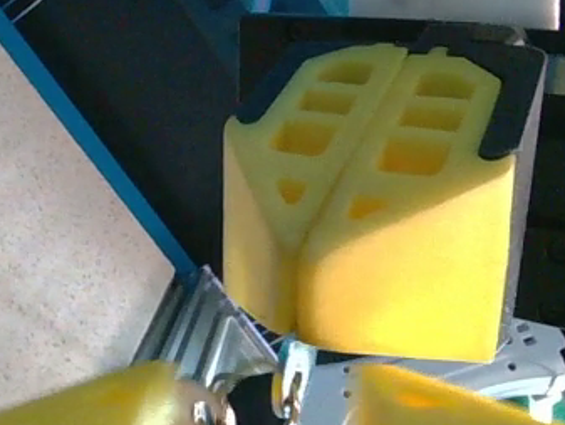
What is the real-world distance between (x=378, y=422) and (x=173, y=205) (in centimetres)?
72.7

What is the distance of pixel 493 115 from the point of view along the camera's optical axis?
0.354 feet

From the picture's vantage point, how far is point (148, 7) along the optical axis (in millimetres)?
699

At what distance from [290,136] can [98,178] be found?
24.37 inches

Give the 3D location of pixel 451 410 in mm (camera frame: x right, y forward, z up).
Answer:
(19, 77, -22)

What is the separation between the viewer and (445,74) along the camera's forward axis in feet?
0.398

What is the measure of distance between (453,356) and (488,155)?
0.102ft

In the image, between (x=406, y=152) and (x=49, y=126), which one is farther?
(x=49, y=126)

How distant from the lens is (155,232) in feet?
2.501

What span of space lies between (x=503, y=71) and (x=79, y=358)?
1.607ft

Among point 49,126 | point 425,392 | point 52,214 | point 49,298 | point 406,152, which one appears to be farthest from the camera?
point 49,126

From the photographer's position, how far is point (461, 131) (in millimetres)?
105

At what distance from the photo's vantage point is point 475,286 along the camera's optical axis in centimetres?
9.9

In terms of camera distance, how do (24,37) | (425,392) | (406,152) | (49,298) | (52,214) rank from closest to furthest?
(425,392), (406,152), (49,298), (52,214), (24,37)

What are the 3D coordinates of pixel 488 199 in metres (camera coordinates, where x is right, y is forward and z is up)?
(0.030, 0.095, 0.002)

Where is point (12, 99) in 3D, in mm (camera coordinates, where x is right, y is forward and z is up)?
(-269, 631, 112)

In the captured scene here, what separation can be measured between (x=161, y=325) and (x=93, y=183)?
0.165 m

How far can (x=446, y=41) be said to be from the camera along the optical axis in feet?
0.434

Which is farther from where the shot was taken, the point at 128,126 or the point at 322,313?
the point at 128,126

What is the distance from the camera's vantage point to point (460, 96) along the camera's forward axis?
120 mm

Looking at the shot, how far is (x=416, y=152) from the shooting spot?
4.14 inches

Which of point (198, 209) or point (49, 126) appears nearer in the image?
point (49, 126)

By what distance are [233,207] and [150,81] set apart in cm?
65.4
